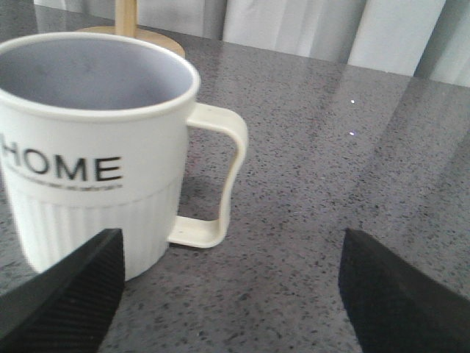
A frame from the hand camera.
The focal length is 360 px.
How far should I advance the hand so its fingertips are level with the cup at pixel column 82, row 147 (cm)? Roughly 2.1 centimetres.
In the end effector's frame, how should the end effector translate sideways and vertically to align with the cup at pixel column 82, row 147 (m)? The gripper should go 0.054 metres to the left and 0.034 metres up.
